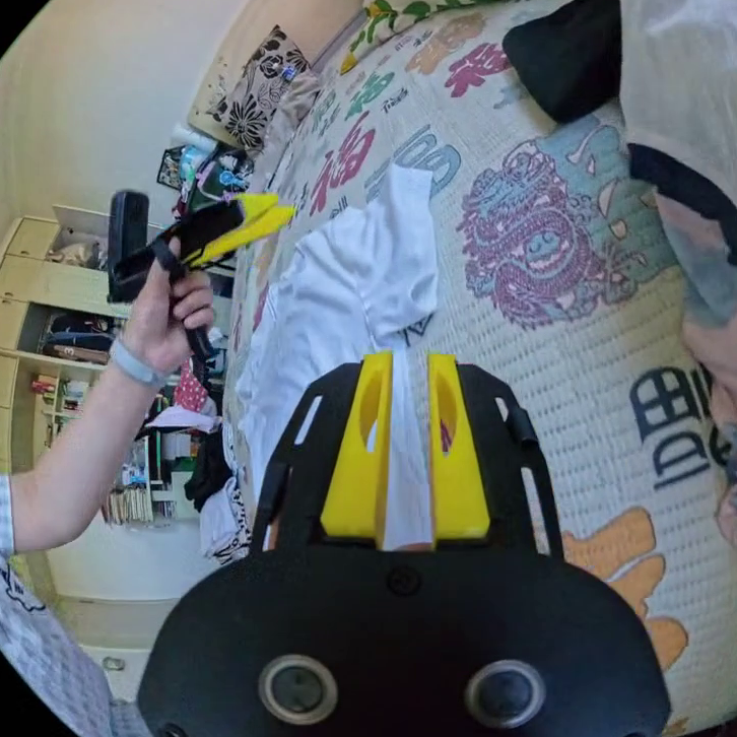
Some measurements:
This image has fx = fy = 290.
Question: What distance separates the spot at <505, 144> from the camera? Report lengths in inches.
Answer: 7.8in

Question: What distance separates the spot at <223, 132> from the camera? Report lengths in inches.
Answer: 51.3in

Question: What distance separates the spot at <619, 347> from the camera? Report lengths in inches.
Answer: 5.0in

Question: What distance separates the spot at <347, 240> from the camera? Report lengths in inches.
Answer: 14.6in

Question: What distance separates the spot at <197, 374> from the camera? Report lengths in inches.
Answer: 53.2in

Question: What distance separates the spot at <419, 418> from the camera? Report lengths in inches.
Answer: 9.7in

